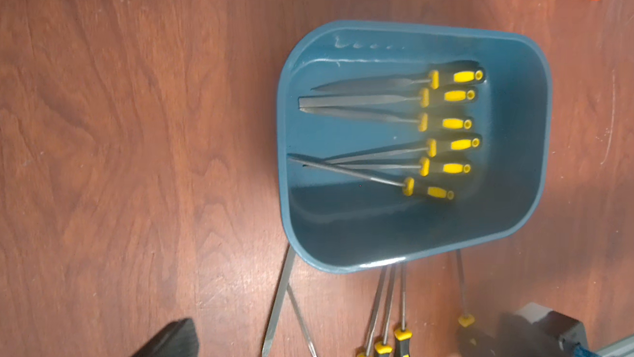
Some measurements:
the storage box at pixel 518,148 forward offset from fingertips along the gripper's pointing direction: 0.22 meters.
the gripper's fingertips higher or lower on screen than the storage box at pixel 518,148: Lower.
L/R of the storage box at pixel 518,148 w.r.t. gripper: Right.
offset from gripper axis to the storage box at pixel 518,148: Right by 0.17 meters; down by 0.06 meters.
